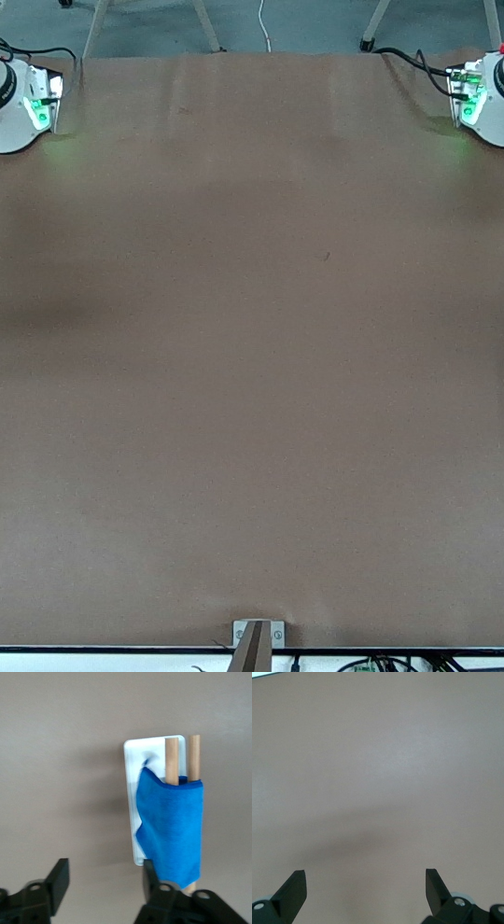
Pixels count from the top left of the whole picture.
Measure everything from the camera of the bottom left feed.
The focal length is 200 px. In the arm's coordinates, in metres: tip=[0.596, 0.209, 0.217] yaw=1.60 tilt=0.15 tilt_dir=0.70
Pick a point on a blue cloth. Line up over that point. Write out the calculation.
Blue cloth: pixel (171, 830)
Where the gripper would land: (101, 809)
Gap right in the picture ~ 0.088 m
Gap up in the picture ~ 0.001 m
Picture right, in the arm's axes = (cos(yaw), sin(yaw)) = (cos(1.60), sin(1.60)) = (-0.029, 1.000)
Picture up, in the arm's axes = (-sin(yaw), cos(yaw)) = (-1.000, -0.029)
Move = gap right * picture right + gap up * picture up = 0.088 * (-0.029, 1.000) + 0.001 * (-1.000, -0.029) = (-0.004, 0.088) m
New position = tip + move = (0.596, 0.209) + (-0.004, 0.088) = (0.592, 0.297) m
Distance to move = sqrt((-0.004)**2 + 0.088**2) = 0.088 m
Lined up to begin with (within 0.02 m)? 0.088 >= 0.02, so no
